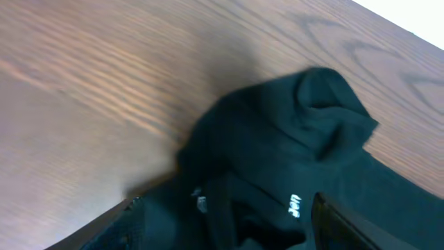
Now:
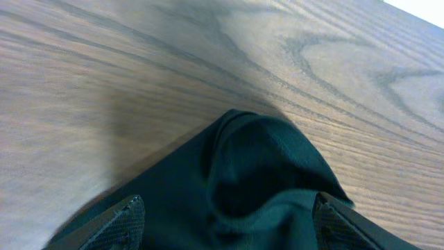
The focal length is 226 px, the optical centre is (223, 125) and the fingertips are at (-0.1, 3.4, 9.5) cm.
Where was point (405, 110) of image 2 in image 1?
[425, 103]
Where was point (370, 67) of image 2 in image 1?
[400, 70]
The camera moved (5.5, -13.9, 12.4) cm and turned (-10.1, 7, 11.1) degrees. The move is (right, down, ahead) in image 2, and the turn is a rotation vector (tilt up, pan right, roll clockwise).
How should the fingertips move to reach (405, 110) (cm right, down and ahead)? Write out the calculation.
In image 1: (425, 103)
Lens distortion: small
Without the rotation = (425, 103) rotated by (10.1, -7, -11.1) degrees = (377, 31)
Disparity in y = 31 - 110 = -79 px
Pixels from centre = 31 - 125 = -94 px
Depth = (focal length · move down - pixels from centre · move ahead) / disparity = (226 · (-13.9) - (-94) · 12.4) / (-79) = (-3141.4 - (-1165.6)) / (-79) = -1975.8 / (-79) = 25.0 cm
Right of the camera ≈ 20.4 cm
Down from the camera ≈ -1.7 cm
Offset = (right, down, depth) - fingertips = (20.4, -1.7, 25.0) - (-0.1, 3.4, 9.5) = (20.5, -5.1, 15.5) cm
If I closed now, would that point be between the fingertips? no
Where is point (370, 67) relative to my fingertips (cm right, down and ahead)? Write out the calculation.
In image 1: (400, 70)
Lens distortion: small
Without the rotation = (400, 70) rotated by (10.1, -7, -11.1) degrees = (353, 1)
Disparity in y = 1 - 67 = -66 px
Pixels from centre = 1 - 125 = -124 px
Depth = (focal length · move down - pixels from centre · move ahead) / disparity = (226 · (-13.9) - (-124) · 12.4) / (-66) = (-3141.4 - (-1537.6)) / (-66) = -1603.8 / (-66) = 24.3 cm
Right of the camera ≈ 16.0 cm
Down from the camera ≈ -6.2 cm
Offset = (right, down, depth) - fingertips = (16.0, -6.2, 24.3) - (-0.1, 3.4, 9.5) = (16.1, -9.6, 14.8) cm
If I closed now, would that point be between the fingertips? no
